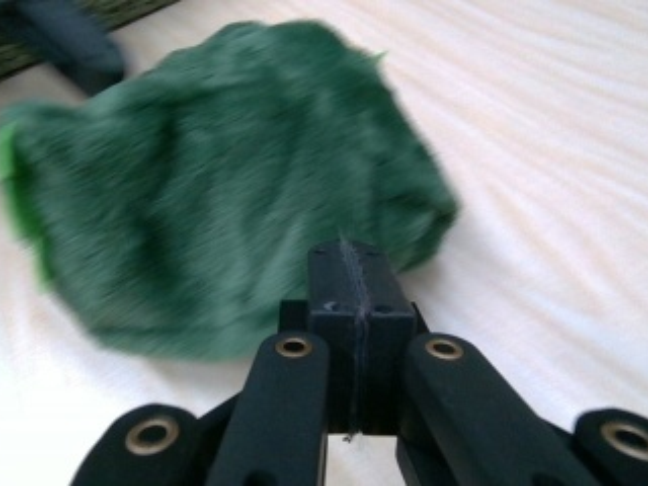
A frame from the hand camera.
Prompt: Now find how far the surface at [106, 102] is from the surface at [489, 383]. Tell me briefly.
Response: Roughly 126 millimeters in a straight line.

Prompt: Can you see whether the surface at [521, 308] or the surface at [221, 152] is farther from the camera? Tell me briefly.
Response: The surface at [521, 308], I'd say.

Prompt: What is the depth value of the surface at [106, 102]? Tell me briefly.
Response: Somewhere near 128 millimeters.

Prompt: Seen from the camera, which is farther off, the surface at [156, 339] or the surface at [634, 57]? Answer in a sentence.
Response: The surface at [634, 57], it's more distant.

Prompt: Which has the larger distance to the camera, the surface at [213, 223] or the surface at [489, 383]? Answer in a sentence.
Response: The surface at [213, 223] is further away.

